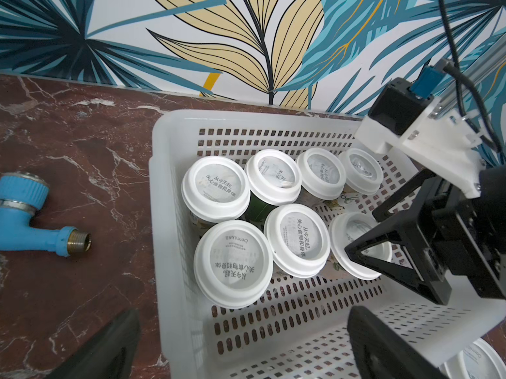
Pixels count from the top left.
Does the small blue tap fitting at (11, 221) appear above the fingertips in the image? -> Yes.
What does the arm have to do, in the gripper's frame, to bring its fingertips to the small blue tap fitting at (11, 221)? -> 21.9 centimetres to the left, then 2.9 centimetres down, then 11.1 centimetres forward.
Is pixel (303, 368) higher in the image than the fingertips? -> No.
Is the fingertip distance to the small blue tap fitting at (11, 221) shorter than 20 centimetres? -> No.
